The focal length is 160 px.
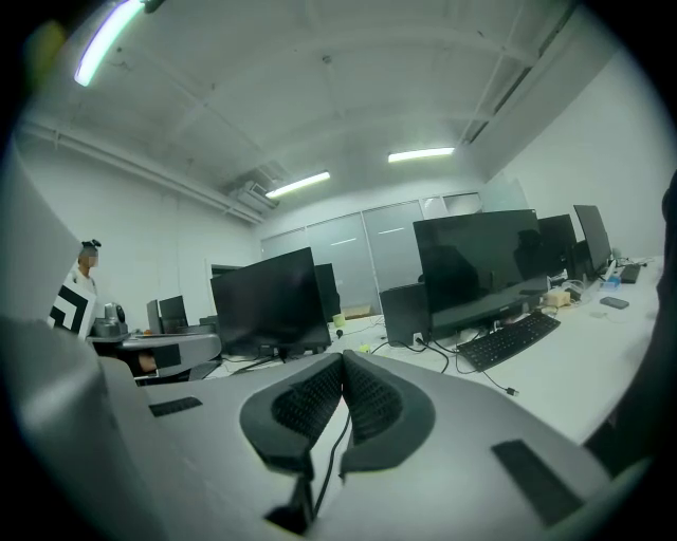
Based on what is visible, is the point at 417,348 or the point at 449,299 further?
the point at 417,348

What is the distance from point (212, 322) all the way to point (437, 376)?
48.10 inches

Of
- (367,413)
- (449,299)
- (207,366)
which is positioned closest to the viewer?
(367,413)

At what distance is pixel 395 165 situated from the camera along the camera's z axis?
311.7cm

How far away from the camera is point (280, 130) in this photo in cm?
210.0

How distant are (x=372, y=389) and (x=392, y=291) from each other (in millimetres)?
596

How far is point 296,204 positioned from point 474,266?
3.71 meters

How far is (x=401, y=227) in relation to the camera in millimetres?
3101

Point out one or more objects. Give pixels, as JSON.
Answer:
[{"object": "black cable", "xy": [331, 461]}]

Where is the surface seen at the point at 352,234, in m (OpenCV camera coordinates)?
(0.249, -0.793, 3.265)

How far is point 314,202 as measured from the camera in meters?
3.42

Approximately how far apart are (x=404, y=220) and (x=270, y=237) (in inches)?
118.90

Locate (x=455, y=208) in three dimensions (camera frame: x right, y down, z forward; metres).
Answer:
(2.521, -1.405, 2.971)

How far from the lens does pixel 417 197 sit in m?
3.05

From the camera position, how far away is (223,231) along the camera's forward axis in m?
2.87

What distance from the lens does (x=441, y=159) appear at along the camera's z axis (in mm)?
2933

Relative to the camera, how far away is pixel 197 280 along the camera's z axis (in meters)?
2.16

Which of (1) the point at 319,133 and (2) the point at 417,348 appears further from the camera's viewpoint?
(1) the point at 319,133
